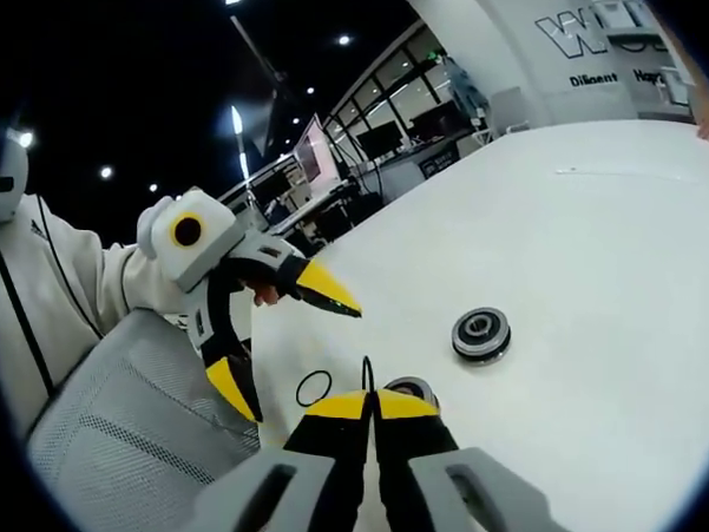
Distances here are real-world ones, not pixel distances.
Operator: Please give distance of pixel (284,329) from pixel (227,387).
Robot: Best guess: 8.7 inches.
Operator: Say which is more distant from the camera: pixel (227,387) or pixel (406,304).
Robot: Pixel (406,304) is deeper.
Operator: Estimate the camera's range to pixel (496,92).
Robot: It's about 63.3 inches away.
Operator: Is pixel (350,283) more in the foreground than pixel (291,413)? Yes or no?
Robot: No.
